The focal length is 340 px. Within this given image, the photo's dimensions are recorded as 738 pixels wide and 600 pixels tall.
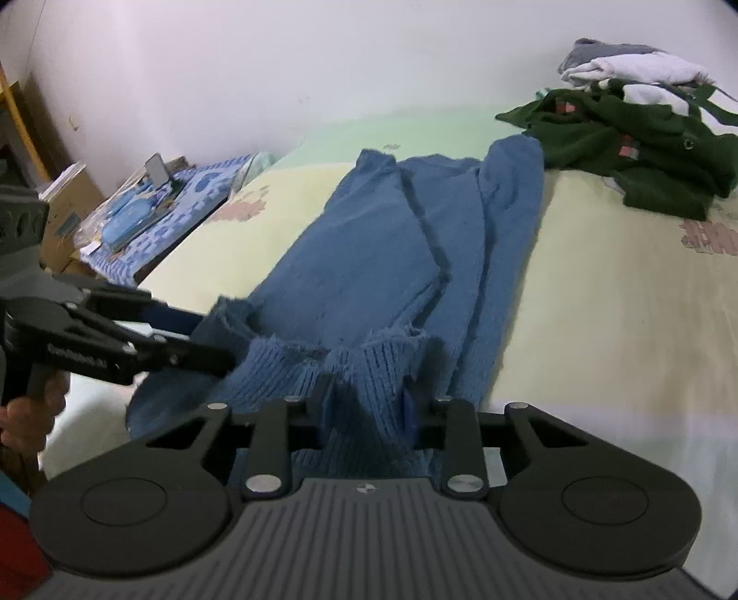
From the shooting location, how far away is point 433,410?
0.090m

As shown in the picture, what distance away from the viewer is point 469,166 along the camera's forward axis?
326mm

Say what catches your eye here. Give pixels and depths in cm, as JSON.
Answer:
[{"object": "crumpled dark green garment", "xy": [645, 153], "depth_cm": 23.8}]

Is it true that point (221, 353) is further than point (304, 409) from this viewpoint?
Yes

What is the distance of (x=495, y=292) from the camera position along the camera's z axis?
0.211m

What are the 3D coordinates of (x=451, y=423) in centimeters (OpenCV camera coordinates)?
(2.0, 3.0, 8.0)

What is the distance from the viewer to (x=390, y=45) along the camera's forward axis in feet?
1.619

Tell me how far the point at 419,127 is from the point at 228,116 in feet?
1.806

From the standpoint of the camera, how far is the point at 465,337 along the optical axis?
19.0 centimetres

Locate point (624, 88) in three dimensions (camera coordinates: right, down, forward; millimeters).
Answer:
(255, -214, 219)

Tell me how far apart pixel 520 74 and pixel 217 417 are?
0.621 m

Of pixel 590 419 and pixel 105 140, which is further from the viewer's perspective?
pixel 105 140

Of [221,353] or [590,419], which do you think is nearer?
[590,419]

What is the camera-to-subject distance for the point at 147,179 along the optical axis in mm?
930

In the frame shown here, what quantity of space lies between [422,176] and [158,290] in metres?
0.338

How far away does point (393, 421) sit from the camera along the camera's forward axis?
0.113m

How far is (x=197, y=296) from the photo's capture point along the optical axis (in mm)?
328

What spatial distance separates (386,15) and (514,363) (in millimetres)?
606
